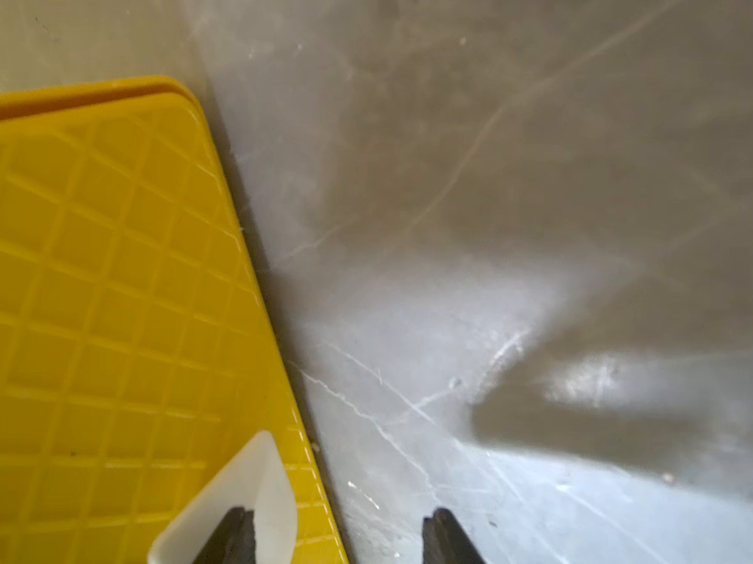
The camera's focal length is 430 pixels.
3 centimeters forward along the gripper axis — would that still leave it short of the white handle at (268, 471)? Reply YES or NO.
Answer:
NO.
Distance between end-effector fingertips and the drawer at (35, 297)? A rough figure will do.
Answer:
7 centimeters.
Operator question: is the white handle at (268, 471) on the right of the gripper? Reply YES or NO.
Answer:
NO.
